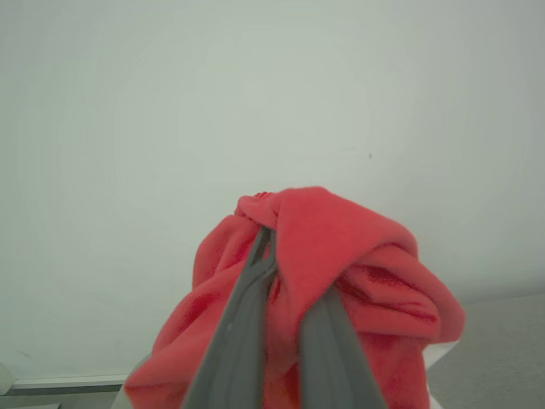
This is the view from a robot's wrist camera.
Give me the depth of the spot at pixel (110, 48).
A: 387 millimeters B: 664 millimeters
Answer: A: 387 millimeters
In the actual world, the spot at pixel (530, 320) is how far from the spot at pixel (121, 60)?
A: 756 millimeters B: 353 millimeters C: 1106 millimeters D: 516 millimeters
Answer: A: 756 millimeters
Nearer to camera: the spot at pixel (99, 112), or the spot at pixel (385, 204)?
A: the spot at pixel (99, 112) B: the spot at pixel (385, 204)
Answer: A: the spot at pixel (99, 112)
Tell me the distance from the viewpoint to the spot at pixel (121, 60).
A: 746 millimeters B: 393 millimeters C: 1416 millimeters D: 2690 millimeters
Answer: B: 393 millimeters
Please report the distance between the lens and the spot at pixel (530, 320).
A: 713 millimeters B: 424 millimeters
Answer: B: 424 millimeters
Please give distance of the spot at pixel (423, 129) from the spot at pixel (110, 48).
A: 1163 millimeters B: 315 millimeters C: 486 millimeters D: 752 millimeters
Answer: C: 486 millimeters
